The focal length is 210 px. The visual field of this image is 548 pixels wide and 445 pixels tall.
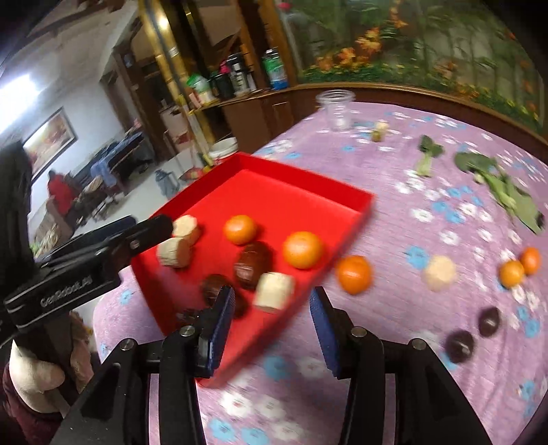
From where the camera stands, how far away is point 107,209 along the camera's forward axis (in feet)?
8.798

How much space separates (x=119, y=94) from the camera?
2729mm

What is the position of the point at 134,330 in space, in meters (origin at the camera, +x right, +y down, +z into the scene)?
(-0.160, 0.111, 0.191)

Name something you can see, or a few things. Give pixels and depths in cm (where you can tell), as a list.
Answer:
- beige chunk (439, 273): 13.7 cm
- date (213, 284): 17.7 cm
- clear plastic cup (337, 110)
- orange (353, 275): 15.5 cm

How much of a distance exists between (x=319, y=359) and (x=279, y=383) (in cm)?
3.6

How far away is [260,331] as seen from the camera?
0.441 ft

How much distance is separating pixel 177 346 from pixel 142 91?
12.945 ft

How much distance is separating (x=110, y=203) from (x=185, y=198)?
3.614m

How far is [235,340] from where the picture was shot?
6.44 inches

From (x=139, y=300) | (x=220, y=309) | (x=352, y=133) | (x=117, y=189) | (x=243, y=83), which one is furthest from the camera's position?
(x=117, y=189)

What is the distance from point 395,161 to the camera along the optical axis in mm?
281

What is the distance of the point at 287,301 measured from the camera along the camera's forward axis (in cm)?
15.8

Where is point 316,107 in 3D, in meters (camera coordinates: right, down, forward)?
(0.306, -0.864, 1.200)

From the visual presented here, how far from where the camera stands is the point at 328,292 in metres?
0.177

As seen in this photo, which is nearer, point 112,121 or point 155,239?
point 155,239

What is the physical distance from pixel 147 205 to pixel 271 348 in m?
2.531

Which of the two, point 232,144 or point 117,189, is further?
point 117,189

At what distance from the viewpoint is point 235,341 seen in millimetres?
163
